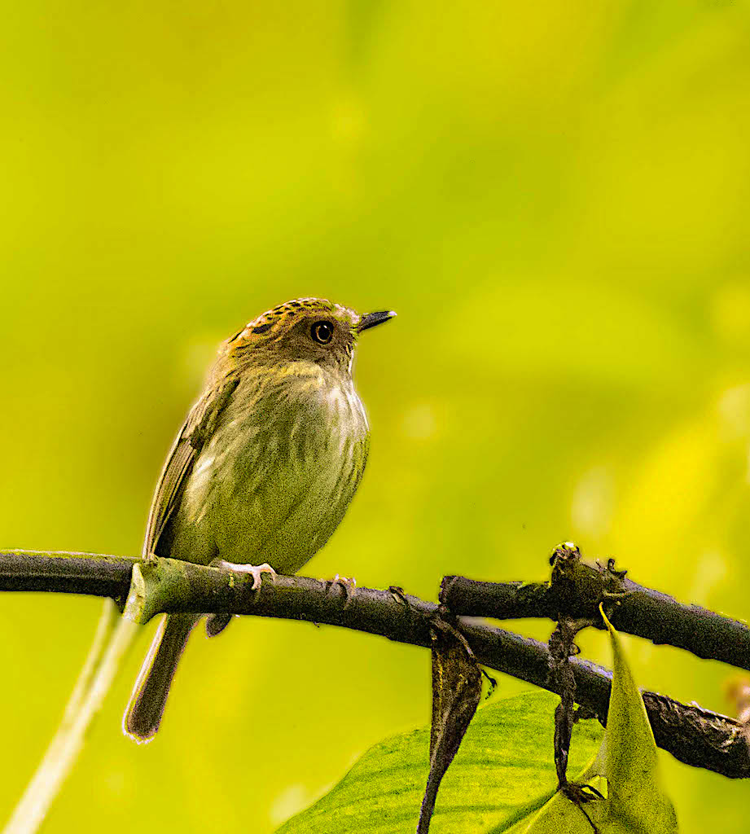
What would the scale-crested pygmy-tyrant located at (258, 465) measure tip to tip? (Unit: centimeters)
=> 6.8 cm.
Check whether the width of the scale-crested pygmy-tyrant located at (258, 465) is under 5 cm.
=> Yes.
Give me the range from the camera to the scale-crested pygmy-tyrant located at (258, 465). (Unit: centimeters)
=> 20.2 cm.
